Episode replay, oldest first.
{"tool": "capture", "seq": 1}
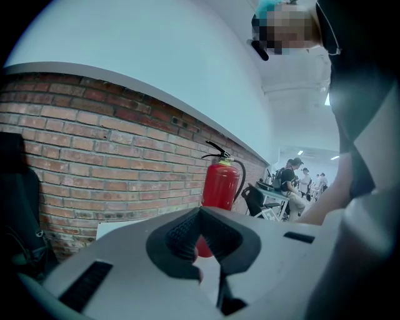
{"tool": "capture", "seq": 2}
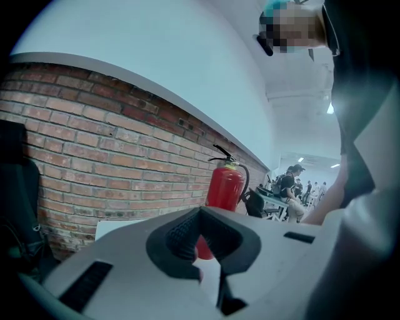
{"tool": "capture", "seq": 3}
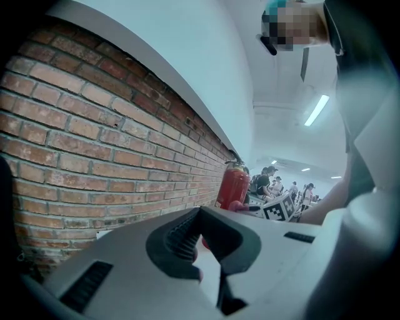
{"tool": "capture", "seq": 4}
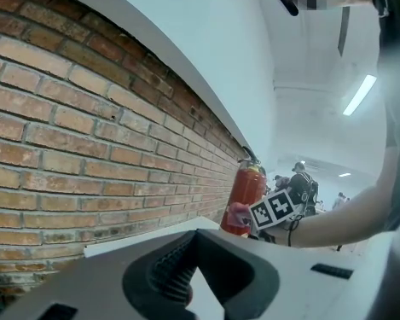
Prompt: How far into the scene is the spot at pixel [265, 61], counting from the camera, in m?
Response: 1.24m

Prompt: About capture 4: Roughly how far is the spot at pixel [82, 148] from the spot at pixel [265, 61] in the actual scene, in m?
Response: 1.85m

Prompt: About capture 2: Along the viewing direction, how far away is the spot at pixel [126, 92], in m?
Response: 0.33m

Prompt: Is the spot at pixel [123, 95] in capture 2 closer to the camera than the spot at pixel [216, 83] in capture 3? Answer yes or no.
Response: yes

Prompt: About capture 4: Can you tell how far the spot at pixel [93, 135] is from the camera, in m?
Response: 0.30m

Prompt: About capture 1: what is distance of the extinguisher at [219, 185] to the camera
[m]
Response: 0.33m

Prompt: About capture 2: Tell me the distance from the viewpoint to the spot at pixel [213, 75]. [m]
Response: 0.49m

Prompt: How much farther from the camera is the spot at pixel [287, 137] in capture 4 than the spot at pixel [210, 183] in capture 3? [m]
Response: 2.61m

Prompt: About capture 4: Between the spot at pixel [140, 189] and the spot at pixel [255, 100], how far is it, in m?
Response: 1.15m

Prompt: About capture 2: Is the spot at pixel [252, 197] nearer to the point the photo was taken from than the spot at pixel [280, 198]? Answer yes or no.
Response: yes

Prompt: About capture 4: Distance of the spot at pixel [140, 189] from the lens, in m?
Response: 0.47m

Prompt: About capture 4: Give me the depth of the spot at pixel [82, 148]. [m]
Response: 0.29m

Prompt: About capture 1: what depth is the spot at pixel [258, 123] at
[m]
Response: 1.29m

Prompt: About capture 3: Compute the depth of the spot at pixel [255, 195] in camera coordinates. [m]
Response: 2.15m

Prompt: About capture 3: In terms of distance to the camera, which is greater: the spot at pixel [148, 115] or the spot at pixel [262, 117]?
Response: the spot at pixel [262, 117]

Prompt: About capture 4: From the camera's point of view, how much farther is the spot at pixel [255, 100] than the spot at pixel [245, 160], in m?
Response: 0.52m

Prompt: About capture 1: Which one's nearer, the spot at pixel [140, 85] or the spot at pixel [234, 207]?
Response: the spot at pixel [140, 85]

